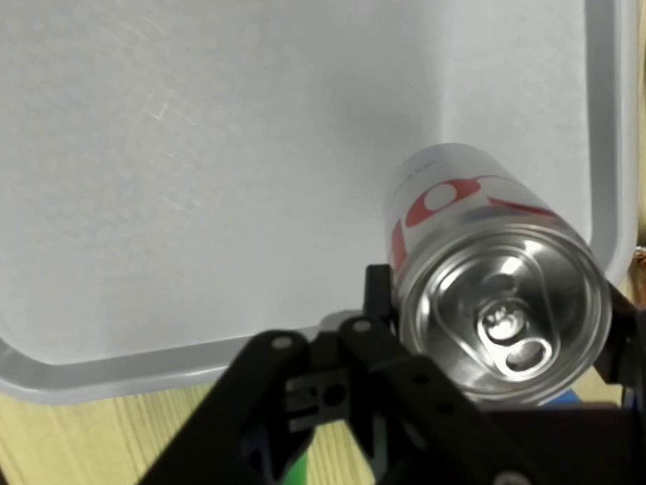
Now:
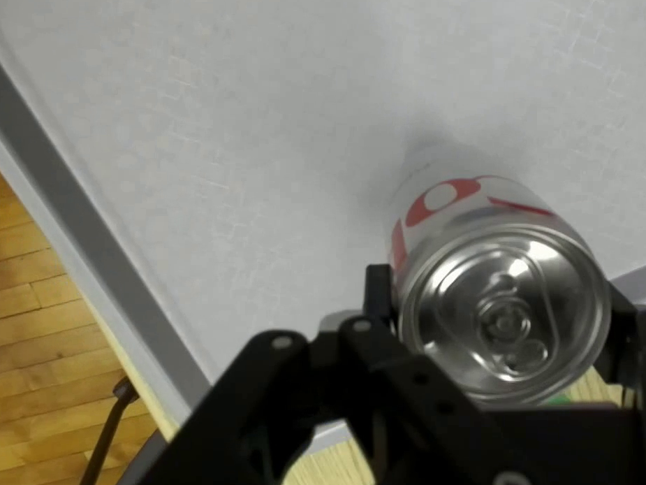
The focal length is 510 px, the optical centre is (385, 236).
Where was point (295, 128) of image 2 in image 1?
[92, 130]
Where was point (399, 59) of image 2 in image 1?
[192, 96]
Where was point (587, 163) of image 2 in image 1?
[343, 221]
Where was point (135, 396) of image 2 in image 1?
hidden
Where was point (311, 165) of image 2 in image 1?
[104, 165]
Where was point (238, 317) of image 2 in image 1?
[24, 276]
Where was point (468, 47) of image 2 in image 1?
[253, 102]
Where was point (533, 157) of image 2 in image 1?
[299, 205]
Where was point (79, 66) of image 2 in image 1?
out of view
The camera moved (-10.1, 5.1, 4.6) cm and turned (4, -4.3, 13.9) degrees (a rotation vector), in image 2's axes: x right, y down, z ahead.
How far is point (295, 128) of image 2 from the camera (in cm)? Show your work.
Same point in image 1: (92, 130)
Lens distortion: small
Without the rotation = (92, 130) rotated by (-4, 4.3, -13.9) degrees = (131, 235)
Parallax in x = 131 - 295 = -164 px
Pixels from centre = 131 - 385 = -254 px
Depth = (focal length * move right - pixels from centre * move ahead) / parallax = (510 * (-10.1) - (-254) * 4.6) / (-164) = (-5151 - (-1168.4)) / (-164) = -3982.6 / (-164) = 24.3 cm
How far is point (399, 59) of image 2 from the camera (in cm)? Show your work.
Same point in image 1: (192, 96)
Lens distortion: small
Without the rotation = (192, 96) rotated by (-4, 4.3, -13.9) degrees = (214, 180)
Parallax in x = 214 - 399 = -185 px
Pixels from centre = 214 - 385 = -171 px
Depth = (focal length * move right - pixels from centre * move ahead) / parallax = (510 * (-10.1) - (-171) * 4.6) / (-185) = (-5151 - (-786.6)) / (-185) = -4364.4 / (-185) = 23.6 cm
